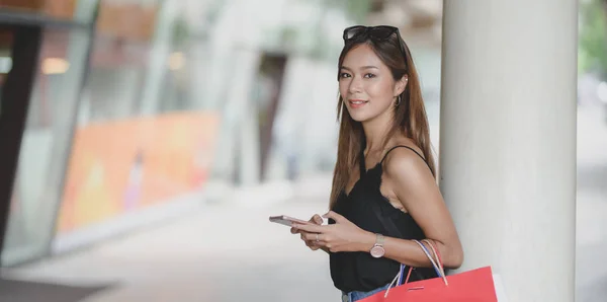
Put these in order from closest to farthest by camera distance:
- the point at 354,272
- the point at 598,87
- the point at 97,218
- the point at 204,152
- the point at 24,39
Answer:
the point at 354,272, the point at 24,39, the point at 97,218, the point at 204,152, the point at 598,87

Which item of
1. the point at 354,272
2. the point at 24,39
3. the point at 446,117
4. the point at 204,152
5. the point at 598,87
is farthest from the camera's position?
the point at 598,87

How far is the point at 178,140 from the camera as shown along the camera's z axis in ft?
41.8

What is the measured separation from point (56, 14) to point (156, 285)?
3057mm

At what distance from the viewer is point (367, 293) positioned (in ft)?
7.09

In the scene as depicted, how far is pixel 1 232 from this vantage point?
8242 millimetres

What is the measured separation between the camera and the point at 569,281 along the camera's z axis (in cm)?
256

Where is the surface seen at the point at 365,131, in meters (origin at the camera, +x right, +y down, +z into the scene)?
(0.18, -0.06, 2.31)

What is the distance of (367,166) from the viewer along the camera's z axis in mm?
2246

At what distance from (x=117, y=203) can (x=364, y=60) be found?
884 cm

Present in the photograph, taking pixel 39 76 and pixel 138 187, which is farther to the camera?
pixel 138 187

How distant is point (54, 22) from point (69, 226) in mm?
2452

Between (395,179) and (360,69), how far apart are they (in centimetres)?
34

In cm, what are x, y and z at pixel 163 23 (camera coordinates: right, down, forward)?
(-206, -186, 1151)

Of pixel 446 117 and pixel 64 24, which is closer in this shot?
pixel 446 117

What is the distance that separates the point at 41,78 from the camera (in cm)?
862

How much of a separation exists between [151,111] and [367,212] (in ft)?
32.6

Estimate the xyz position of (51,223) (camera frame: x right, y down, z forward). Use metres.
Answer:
(-2.84, 0.81, 8.83)

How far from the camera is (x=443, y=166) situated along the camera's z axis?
2.65 metres

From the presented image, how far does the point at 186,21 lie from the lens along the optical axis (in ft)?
40.0

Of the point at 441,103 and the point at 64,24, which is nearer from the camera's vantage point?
the point at 441,103

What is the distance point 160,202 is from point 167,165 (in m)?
0.65

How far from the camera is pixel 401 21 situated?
27.2 meters
